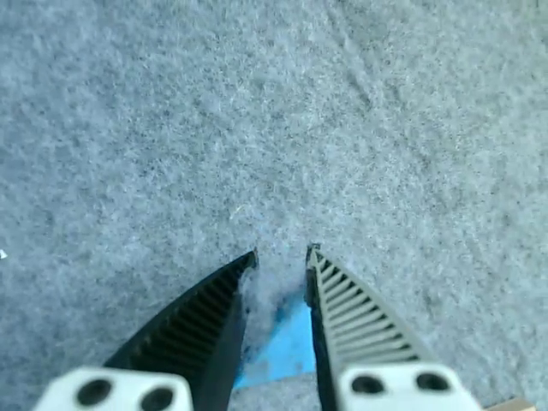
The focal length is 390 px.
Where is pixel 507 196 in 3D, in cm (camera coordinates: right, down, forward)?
(10.7, -0.4, 17.7)

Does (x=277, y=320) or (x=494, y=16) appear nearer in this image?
(x=277, y=320)

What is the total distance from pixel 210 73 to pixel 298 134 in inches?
1.58

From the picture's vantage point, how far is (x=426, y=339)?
172mm

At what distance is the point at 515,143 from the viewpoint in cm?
17.6

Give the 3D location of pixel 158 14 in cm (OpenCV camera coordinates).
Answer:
(-4.1, -6.8, 13.8)

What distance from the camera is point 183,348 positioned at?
9.0cm

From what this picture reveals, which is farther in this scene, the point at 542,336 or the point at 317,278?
the point at 542,336

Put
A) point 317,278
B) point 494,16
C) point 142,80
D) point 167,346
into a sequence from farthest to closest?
point 494,16, point 142,80, point 317,278, point 167,346

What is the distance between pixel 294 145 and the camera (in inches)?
5.98

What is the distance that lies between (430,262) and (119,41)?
151mm

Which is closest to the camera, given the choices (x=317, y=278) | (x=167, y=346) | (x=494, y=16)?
(x=167, y=346)

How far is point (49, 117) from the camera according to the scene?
13.1cm

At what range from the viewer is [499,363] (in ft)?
0.60

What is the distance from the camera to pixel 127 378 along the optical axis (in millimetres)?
75

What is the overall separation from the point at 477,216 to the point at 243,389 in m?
0.12

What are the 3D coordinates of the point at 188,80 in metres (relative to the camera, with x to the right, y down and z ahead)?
(-0.031, -0.045, 0.141)

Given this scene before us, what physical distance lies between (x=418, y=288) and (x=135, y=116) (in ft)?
0.44

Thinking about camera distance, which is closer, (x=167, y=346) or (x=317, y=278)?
(x=167, y=346)

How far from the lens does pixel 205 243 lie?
0.476 feet

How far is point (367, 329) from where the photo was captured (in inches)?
3.59

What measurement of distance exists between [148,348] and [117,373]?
0.01 metres

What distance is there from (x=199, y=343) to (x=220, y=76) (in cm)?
9.6
